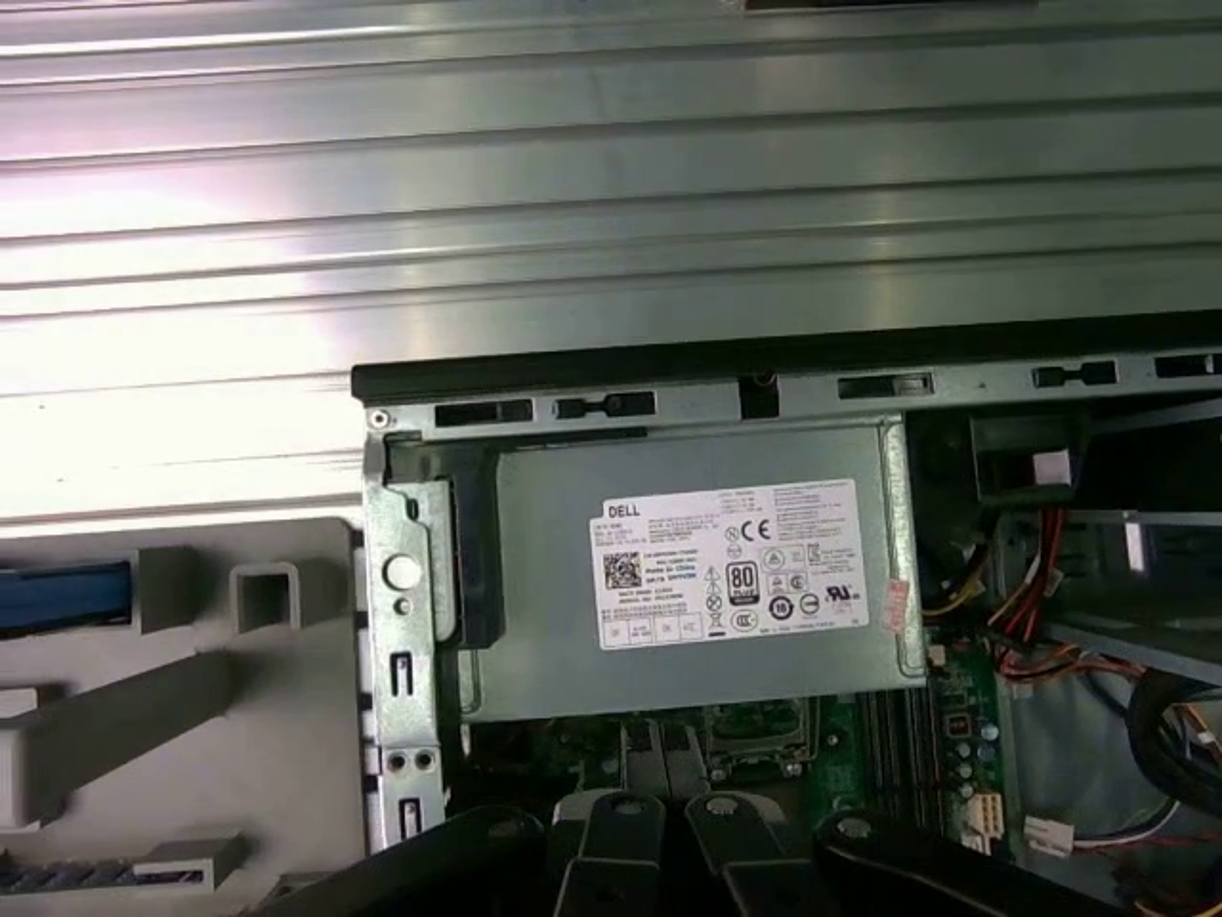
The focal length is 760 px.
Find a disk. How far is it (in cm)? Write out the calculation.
Position in the image: (60, 591)
Edge pixels: (63, 568), (68, 627)
Apparent span = √((68 − 63)² + (627 − 568)²) = 59 px
Physical span ≈ 2.4 cm
Depth = focal length × physical span ÷ apparent span = 760 × 2.4 ÷ 59 = 30.9 cm
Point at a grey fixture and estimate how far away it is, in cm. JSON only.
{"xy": [189, 700], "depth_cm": 32.8}
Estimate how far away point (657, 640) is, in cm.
21.4
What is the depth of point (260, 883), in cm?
35.6
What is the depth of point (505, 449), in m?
0.214
